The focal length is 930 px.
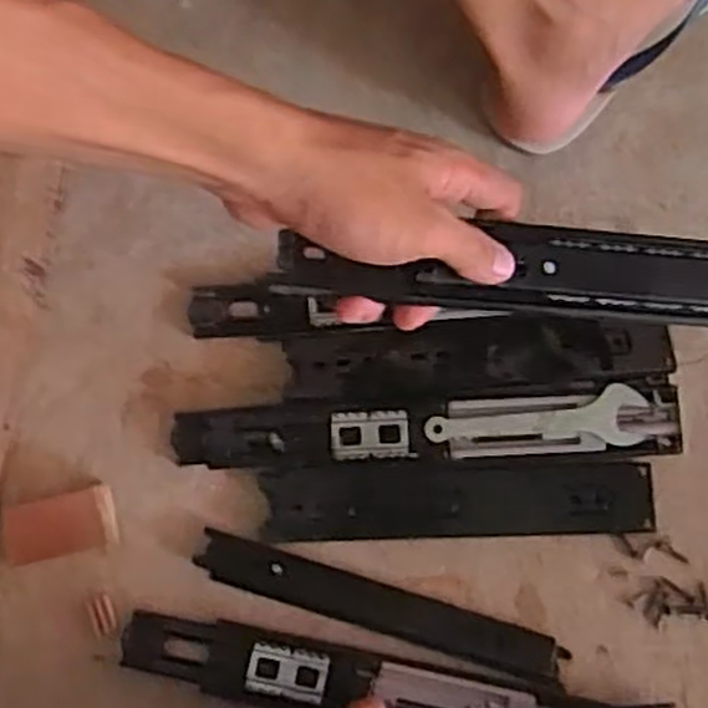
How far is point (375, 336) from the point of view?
0.603 metres

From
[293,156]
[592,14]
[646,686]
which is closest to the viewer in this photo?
[293,156]

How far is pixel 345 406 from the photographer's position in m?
0.595

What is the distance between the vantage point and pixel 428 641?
23.15 inches

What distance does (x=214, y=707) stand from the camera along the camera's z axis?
1.920 feet

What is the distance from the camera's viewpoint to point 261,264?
0.620 meters

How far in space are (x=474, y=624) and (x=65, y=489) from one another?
0.901 ft

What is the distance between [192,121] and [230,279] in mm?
280

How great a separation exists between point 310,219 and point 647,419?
0.305 m

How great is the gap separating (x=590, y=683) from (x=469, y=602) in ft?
0.293

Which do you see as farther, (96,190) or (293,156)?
(96,190)

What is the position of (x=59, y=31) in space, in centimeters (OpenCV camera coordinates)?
(-10.0, -11.0, 31.3)

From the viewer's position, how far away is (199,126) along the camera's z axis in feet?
1.141

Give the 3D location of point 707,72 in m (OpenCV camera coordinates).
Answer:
(0.248, -0.198, 0.637)

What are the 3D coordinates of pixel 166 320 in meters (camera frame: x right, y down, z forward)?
(-0.127, -0.023, 0.627)

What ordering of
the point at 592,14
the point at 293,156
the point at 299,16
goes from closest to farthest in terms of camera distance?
the point at 293,156
the point at 592,14
the point at 299,16

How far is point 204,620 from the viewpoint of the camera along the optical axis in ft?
1.959

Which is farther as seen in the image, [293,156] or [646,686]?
[646,686]

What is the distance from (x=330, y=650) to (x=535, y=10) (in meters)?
0.406

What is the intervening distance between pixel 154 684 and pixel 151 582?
0.062 metres

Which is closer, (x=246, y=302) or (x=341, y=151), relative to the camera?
(x=341, y=151)

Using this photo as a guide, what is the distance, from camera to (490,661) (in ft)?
1.921

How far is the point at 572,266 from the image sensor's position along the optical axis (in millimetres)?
448
